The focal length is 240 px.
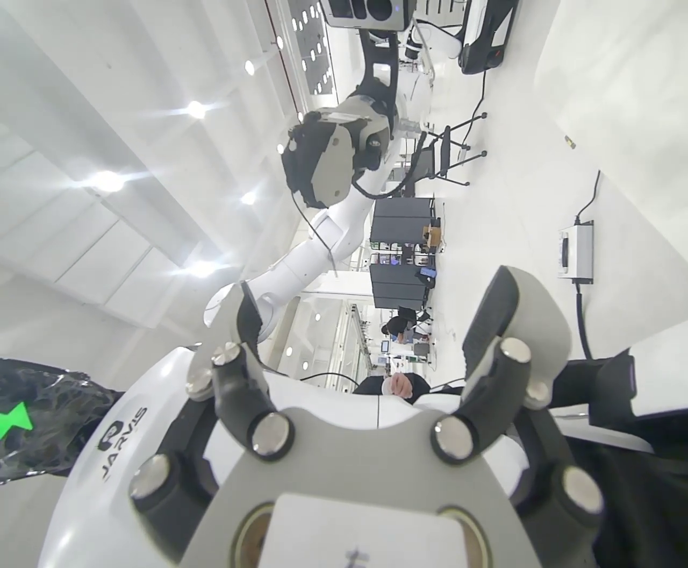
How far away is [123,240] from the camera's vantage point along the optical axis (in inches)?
136.95

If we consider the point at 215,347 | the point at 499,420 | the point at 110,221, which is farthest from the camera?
the point at 110,221

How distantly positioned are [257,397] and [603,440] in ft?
2.121

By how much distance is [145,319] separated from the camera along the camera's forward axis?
3.717 m

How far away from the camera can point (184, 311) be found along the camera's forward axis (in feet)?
13.658

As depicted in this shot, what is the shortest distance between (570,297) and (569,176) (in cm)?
62.1

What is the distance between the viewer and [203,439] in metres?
0.068

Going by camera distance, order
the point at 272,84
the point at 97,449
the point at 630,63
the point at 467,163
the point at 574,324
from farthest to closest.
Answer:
the point at 272,84 → the point at 467,163 → the point at 574,324 → the point at 97,449 → the point at 630,63

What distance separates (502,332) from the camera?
0.078m

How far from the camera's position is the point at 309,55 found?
230.89 inches

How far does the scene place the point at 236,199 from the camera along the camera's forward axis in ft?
16.486

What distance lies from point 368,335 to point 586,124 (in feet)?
23.300

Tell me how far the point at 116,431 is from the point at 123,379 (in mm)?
4671

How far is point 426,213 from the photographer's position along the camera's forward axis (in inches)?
169.94

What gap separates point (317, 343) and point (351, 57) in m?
6.990

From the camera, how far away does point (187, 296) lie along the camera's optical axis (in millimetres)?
4205

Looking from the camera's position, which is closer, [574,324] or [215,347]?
[215,347]

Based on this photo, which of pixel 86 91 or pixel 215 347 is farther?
pixel 86 91

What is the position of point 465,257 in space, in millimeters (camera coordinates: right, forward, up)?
(1215, 2875, 92)

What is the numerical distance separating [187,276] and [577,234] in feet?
16.880

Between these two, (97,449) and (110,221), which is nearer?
(97,449)

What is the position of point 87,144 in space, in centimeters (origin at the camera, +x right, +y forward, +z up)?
(-365.7, 315.0, 158.9)

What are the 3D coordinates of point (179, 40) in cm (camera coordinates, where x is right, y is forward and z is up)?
(-297.7, 385.2, 361.9)
